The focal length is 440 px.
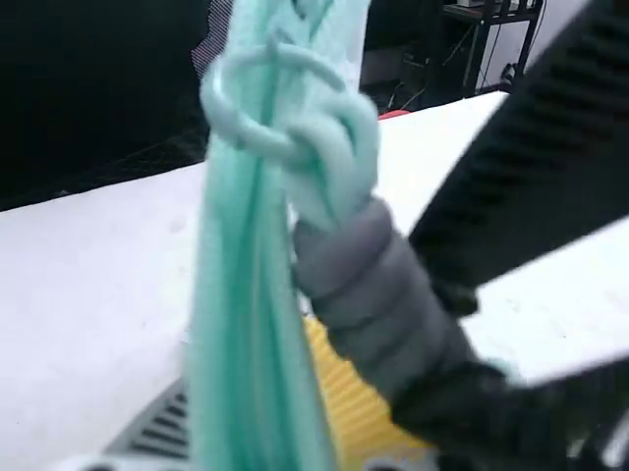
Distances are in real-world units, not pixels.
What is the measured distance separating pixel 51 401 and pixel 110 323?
0.063 m

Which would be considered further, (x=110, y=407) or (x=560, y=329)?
(x=560, y=329)

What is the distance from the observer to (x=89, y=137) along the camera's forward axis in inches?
21.80

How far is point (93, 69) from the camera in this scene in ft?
1.620

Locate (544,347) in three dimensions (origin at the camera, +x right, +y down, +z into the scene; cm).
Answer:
(16.0, 7.7, 30.9)

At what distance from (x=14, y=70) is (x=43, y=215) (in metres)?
0.172

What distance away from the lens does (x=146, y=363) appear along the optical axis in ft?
0.946

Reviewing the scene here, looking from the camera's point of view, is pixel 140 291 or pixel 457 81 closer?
pixel 140 291

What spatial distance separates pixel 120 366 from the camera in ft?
0.937

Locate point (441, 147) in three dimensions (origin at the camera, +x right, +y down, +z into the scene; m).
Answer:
(0.161, -0.112, 0.560)

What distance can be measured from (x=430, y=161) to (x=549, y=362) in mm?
289

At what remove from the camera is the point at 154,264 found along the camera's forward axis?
0.361 meters

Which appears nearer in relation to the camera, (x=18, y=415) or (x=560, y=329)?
(x=18, y=415)

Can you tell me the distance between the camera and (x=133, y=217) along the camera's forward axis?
1.330 feet

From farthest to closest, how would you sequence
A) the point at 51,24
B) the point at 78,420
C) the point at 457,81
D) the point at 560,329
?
the point at 457,81, the point at 51,24, the point at 560,329, the point at 78,420

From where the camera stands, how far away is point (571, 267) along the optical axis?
0.380 meters

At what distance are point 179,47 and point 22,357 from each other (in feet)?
1.303

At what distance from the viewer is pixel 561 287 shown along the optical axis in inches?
14.15

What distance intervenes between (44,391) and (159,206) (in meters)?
0.196

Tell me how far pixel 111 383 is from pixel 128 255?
12.1cm

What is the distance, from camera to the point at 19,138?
0.504m

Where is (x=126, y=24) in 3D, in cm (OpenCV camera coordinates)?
(-20.4, -23.1, 48.4)

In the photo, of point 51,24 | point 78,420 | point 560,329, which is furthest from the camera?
point 51,24
